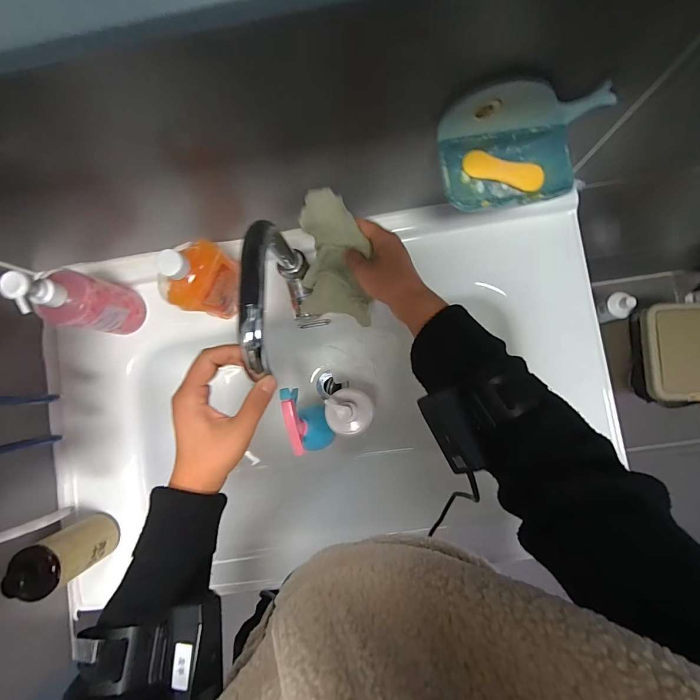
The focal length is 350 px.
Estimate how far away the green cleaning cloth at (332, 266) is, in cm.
41.6
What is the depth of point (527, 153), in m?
0.297
